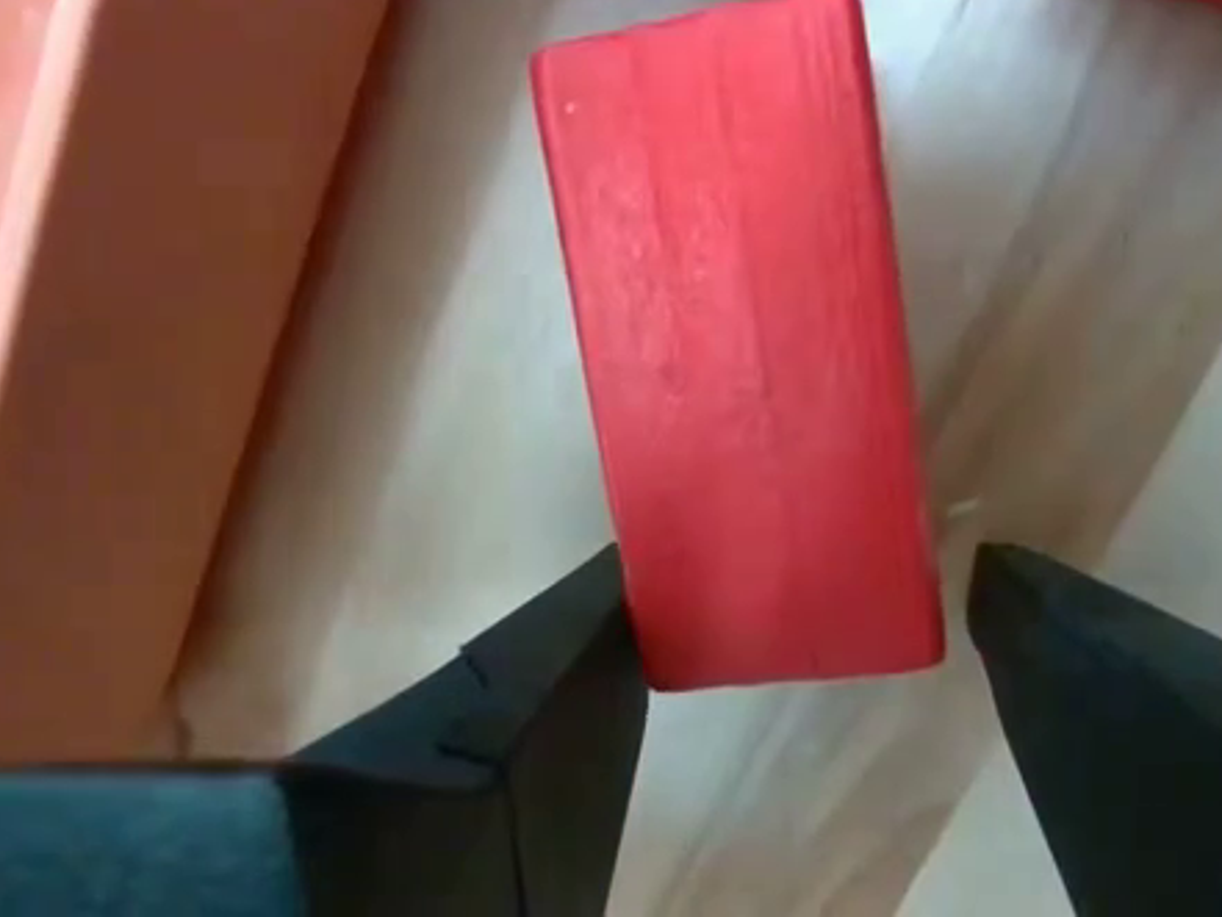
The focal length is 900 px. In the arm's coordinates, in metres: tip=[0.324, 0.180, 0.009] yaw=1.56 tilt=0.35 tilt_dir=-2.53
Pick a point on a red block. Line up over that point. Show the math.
Red block: at (738, 336)
Spot straight below the gripper: (822, 583)
Error right in the image ≈ -0.004 m
Error up in the image ≈ 0.029 m
Image right, in the arm's axes = (cos(yaw), sin(yaw)) = (cos(1.56), sin(1.56)) = (0.011, 1.000)
Image up, in the arm's axes = (-sin(yaw), cos(yaw)) = (-1.000, 0.011)
Move = error right * image right + error up * image up = -0.004 * (0.011, 1.000) + 0.029 * (-1.000, 0.011) = (-0.029, -0.004) m
New position = tip + move = (0.324, 0.180) + (-0.029, -0.004) = (0.295, 0.176) m
Distance to move = sqrt((-0.029)^2 + (-0.004)^2) = 0.029 m
Lined up to begin with (within 0.02 m)? 0.029 >= 0.02, so no
